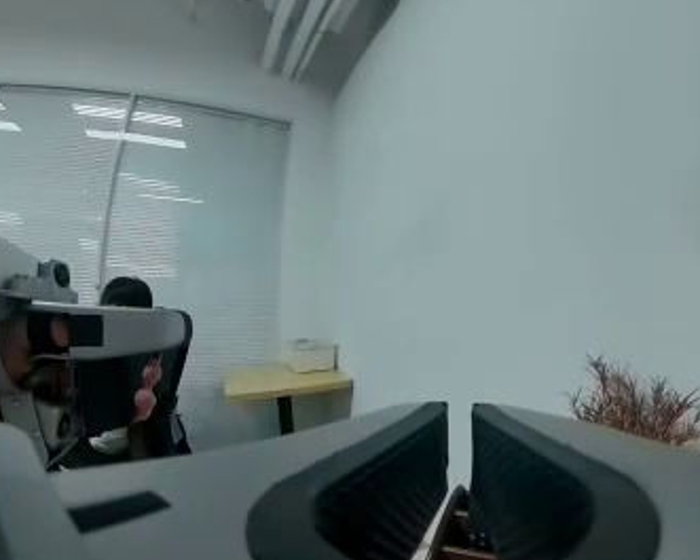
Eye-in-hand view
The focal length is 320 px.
Comparing the surface at (675, 263) with the surface at (197, 229), the object at greater depth is the surface at (197, 229).
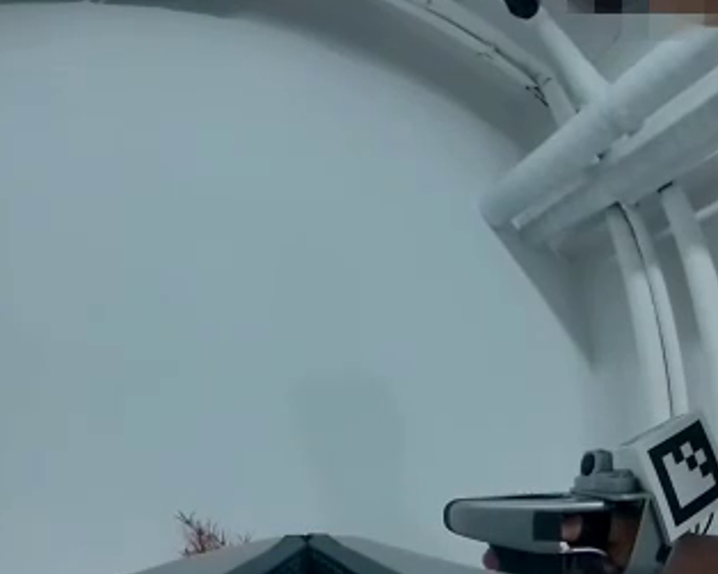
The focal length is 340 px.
Comparing the surface at (259, 344) with the surface at (604, 325), the object at greater depth is the surface at (604, 325).
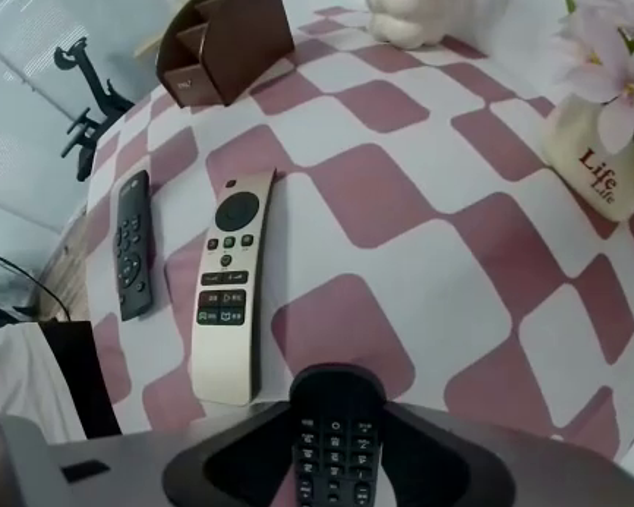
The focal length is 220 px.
Comparing the surface at (252, 358) with the surface at (141, 282), the object at greater depth is the surface at (141, 282).
